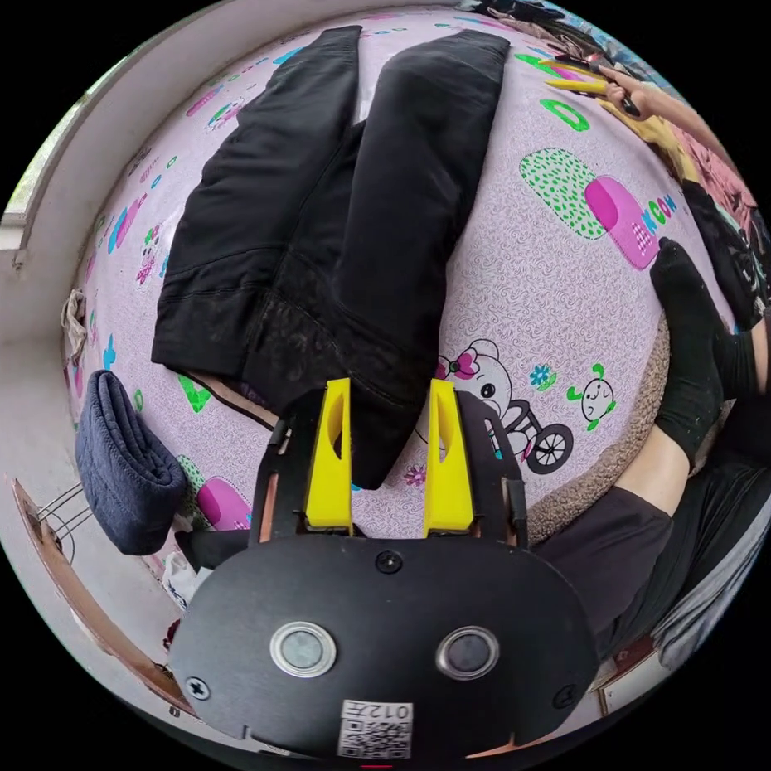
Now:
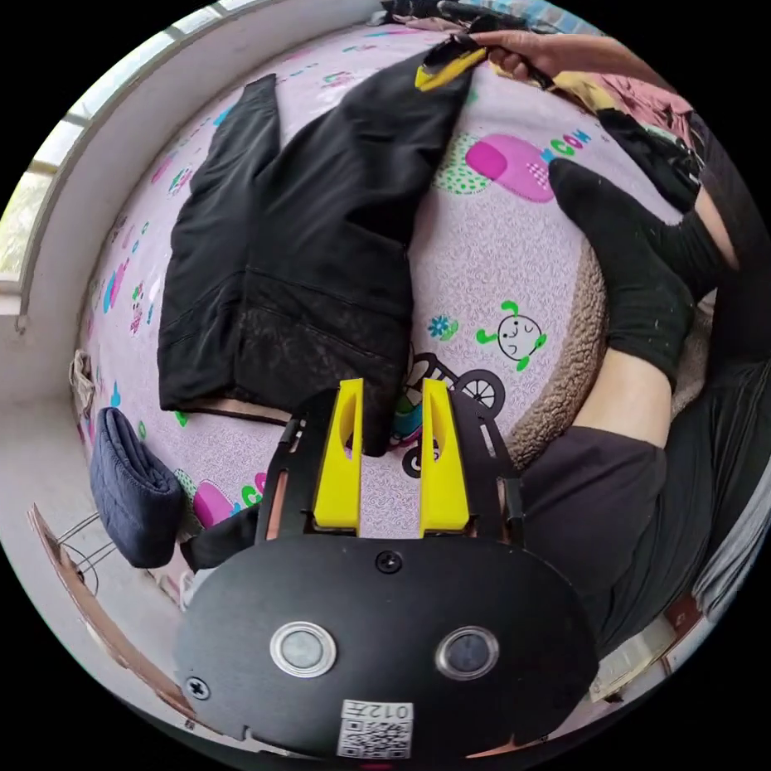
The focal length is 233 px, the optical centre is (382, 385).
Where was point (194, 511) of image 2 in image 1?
[197, 502]
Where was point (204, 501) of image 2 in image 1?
[213, 497]
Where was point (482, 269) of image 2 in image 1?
[586, 326]
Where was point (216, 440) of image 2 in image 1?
[243, 440]
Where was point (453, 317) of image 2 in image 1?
[554, 368]
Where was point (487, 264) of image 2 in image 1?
[592, 321]
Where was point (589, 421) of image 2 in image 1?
[626, 485]
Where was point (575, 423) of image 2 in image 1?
[616, 484]
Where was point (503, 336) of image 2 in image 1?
[587, 396]
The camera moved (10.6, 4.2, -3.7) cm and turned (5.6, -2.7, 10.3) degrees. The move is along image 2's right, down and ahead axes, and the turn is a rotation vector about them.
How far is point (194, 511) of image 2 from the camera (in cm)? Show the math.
In image 1: (197, 502)
Lens distortion: too large to triangulate
Depth ~ 33.8 cm
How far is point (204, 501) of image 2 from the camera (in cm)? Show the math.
In image 1: (213, 497)
Lens distortion: too large to triangulate
Depth ~ 32.6 cm
